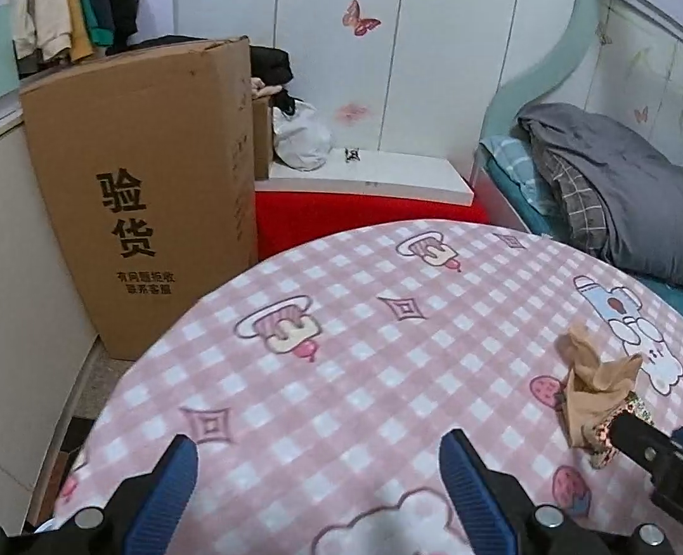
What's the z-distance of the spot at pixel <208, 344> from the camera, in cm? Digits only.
21.2

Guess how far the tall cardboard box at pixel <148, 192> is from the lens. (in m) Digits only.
0.702

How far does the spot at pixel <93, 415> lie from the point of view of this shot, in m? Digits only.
0.849

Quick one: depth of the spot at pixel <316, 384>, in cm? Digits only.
19.7

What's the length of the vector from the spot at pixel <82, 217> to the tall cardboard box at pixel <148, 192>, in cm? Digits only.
18.5

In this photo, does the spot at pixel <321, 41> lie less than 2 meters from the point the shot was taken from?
yes

